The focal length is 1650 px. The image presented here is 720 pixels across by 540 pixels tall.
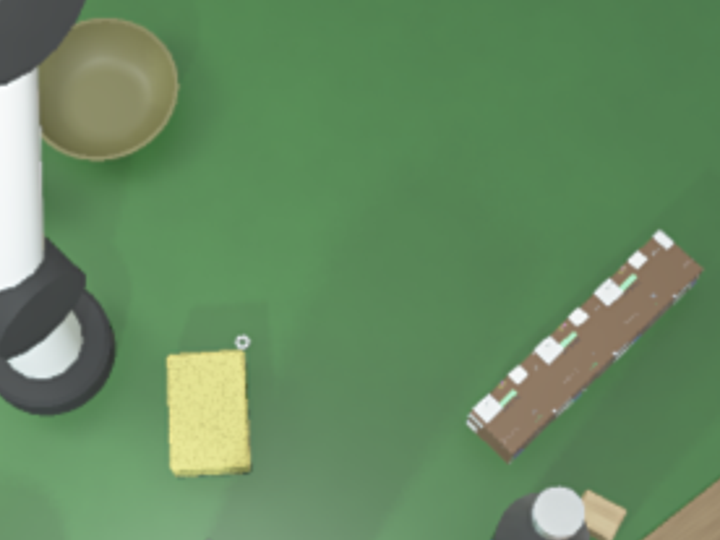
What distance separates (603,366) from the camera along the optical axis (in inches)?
48.99

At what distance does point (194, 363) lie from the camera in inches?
49.00

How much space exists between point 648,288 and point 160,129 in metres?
0.40

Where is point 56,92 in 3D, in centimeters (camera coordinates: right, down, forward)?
(-24.9, -14.6, 134.3)

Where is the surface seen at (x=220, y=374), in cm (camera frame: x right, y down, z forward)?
(-10.5, 7.9, 124.2)

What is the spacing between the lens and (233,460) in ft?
4.01

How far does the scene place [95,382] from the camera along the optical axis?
48.94 inches

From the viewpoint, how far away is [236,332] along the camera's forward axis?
1287 mm

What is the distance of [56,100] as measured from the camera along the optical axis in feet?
4.40

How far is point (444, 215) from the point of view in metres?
1.32

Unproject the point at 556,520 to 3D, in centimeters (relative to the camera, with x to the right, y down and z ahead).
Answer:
(11.8, 15.1, 100.8)

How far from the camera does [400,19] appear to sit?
54.06 inches

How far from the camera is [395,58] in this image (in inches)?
53.61
